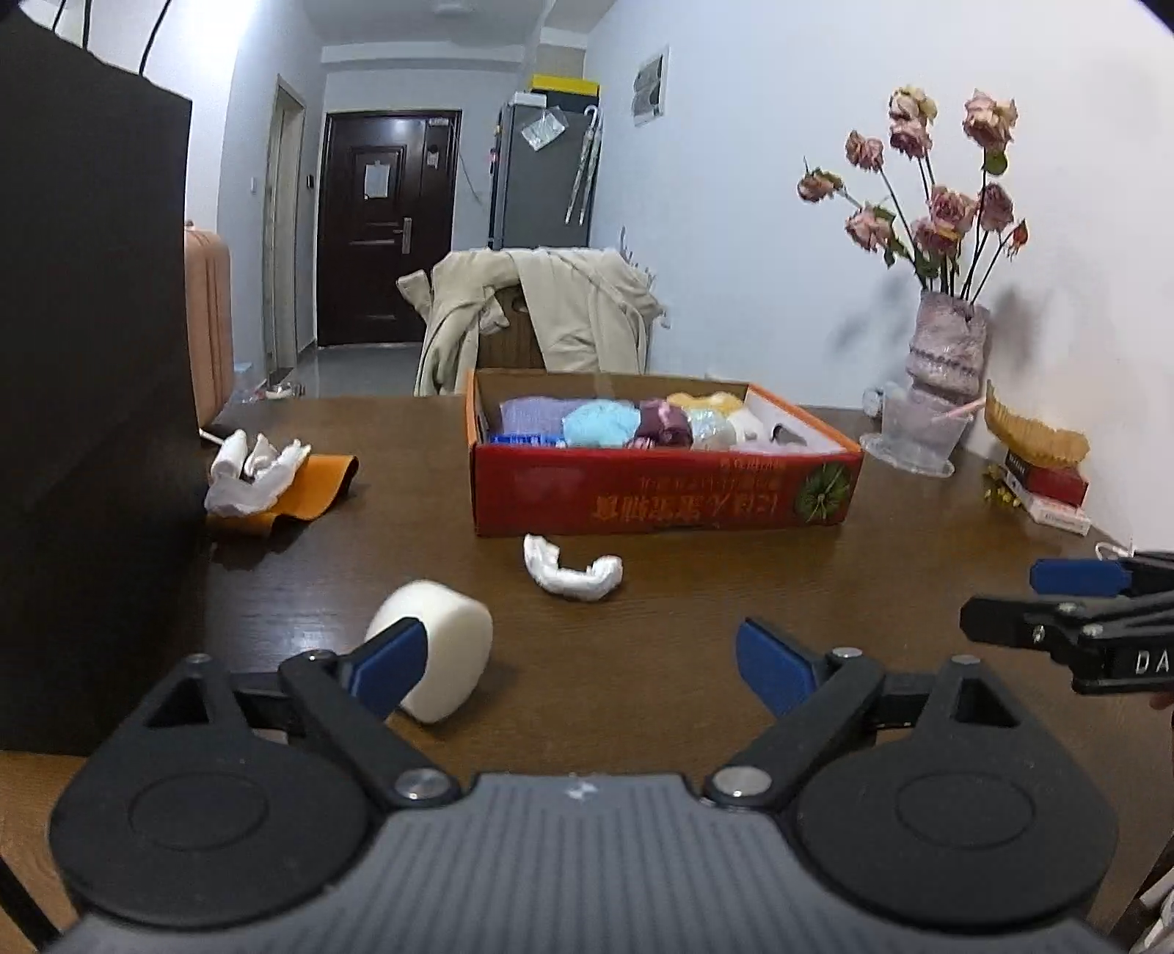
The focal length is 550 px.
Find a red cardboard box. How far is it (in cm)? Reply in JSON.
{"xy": [661, 502], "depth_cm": 40.0}
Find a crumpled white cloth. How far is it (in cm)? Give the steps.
Pixel: (571, 579)
Endpoints: (524, 559), (619, 584)
Span in the image = √((619 - 524)² + (584 - 559)²) = 98 px
Physical span ≈ 6.1 cm
Distance from the camera = focal length × physical span / span in the image = 550 × 6.1 / 98 = 34.2 cm
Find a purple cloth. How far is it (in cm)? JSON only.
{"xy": [529, 412], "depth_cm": 53.6}
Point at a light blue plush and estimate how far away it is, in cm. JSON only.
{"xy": [602, 425], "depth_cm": 46.4}
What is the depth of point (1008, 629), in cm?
14.6
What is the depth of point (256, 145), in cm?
220.3
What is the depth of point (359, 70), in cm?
325.2
